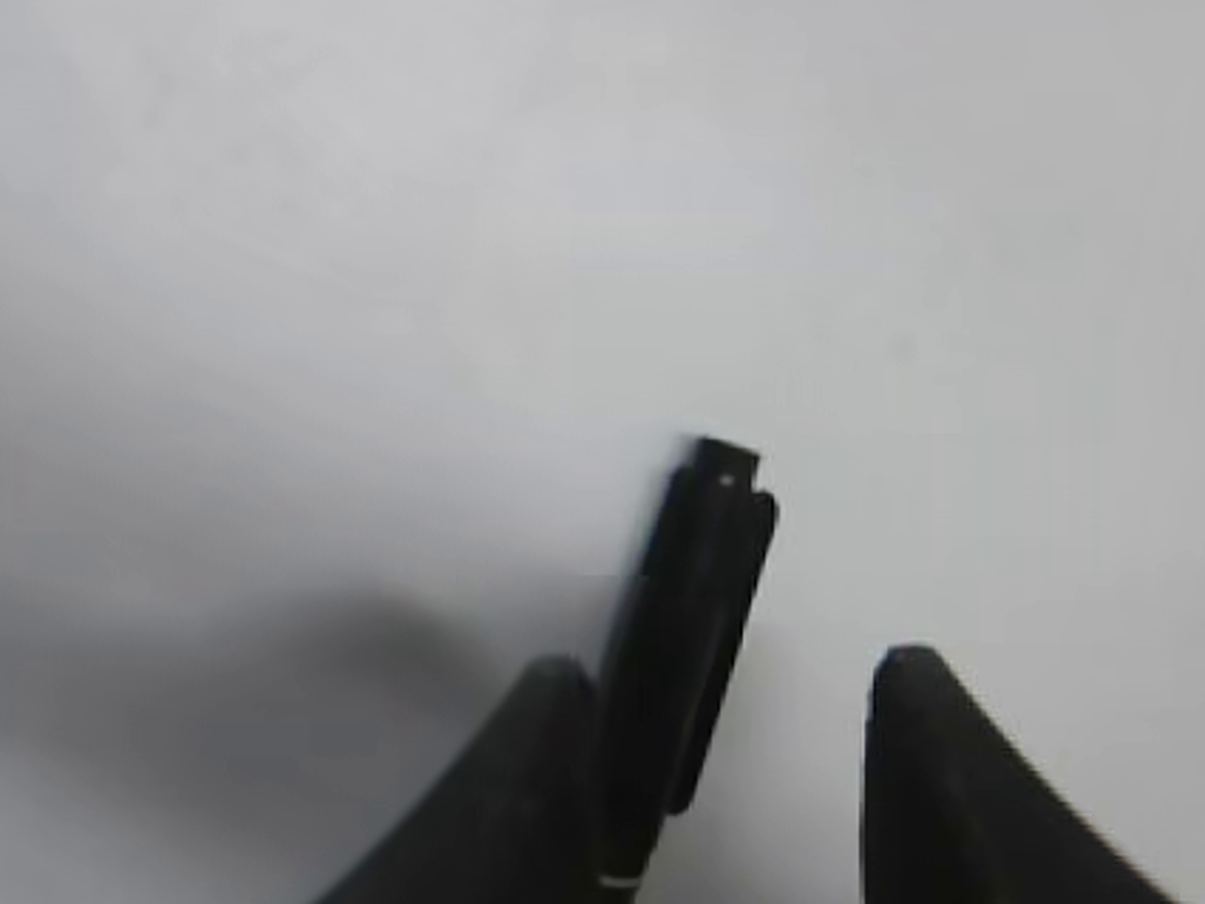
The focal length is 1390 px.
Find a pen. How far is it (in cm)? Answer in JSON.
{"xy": [687, 647], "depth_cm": 15.3}
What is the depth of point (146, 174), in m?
0.140
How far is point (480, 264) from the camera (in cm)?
15.0
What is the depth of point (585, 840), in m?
0.108
